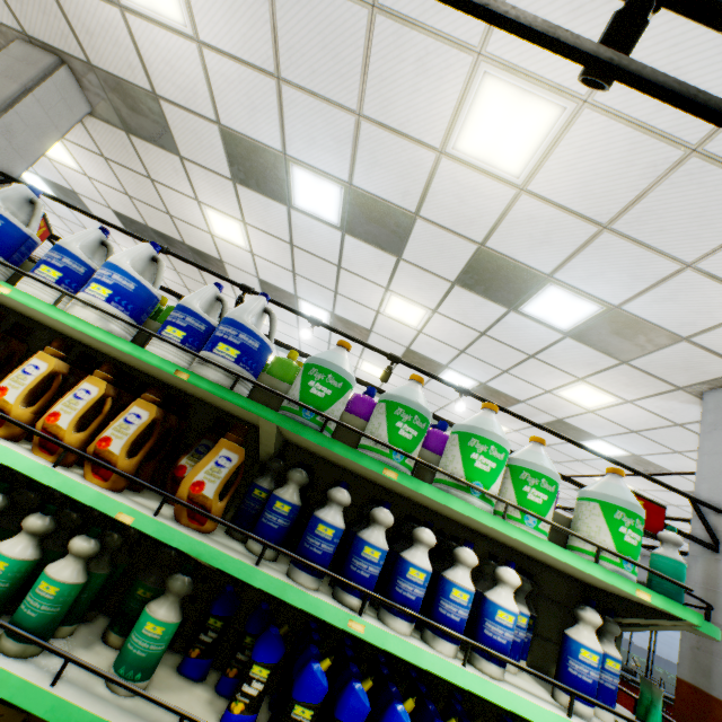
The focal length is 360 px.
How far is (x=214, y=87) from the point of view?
4004 millimetres

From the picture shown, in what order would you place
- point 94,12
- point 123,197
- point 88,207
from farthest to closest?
point 88,207, point 123,197, point 94,12

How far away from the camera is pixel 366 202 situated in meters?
4.56

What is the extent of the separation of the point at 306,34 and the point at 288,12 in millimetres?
194

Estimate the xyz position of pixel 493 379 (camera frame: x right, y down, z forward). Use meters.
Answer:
(2.69, 0.38, 7.34)

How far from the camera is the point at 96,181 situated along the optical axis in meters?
7.03

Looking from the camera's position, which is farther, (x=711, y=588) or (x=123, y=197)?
(x=123, y=197)

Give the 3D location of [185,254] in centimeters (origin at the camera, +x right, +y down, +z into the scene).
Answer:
(-404, -245, 830)

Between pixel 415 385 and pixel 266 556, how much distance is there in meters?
1.12

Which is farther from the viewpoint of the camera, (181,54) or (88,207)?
(88,207)

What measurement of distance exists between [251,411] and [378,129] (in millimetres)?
3321

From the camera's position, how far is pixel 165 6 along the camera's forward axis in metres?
3.44

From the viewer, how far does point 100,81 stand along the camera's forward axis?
183 inches

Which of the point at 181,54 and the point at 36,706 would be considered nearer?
the point at 36,706

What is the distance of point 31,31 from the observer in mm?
4402

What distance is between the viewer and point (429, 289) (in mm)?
5594

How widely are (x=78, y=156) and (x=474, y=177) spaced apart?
23.3 ft

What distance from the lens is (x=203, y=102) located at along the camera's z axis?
13.9 feet

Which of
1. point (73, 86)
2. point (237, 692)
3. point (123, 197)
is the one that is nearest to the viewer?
point (237, 692)

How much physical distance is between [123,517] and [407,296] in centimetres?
517

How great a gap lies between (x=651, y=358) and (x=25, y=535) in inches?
249

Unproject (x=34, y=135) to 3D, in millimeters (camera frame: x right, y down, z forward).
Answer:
(-4205, -2898, 4648)

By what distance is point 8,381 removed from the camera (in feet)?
5.28
